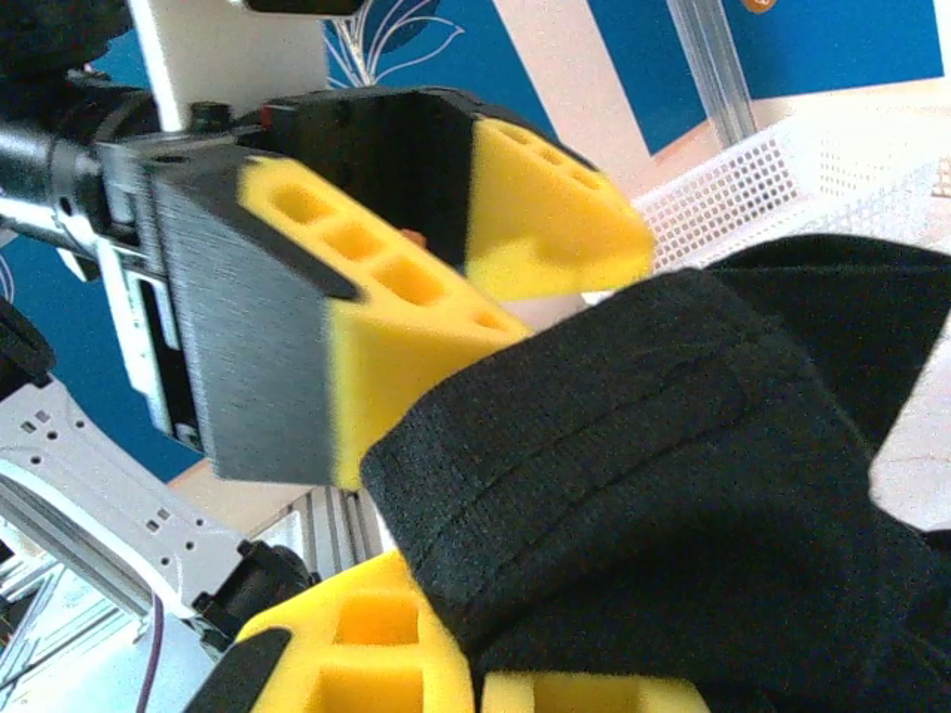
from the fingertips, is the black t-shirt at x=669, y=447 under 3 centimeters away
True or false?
False.
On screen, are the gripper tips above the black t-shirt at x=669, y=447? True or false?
False.
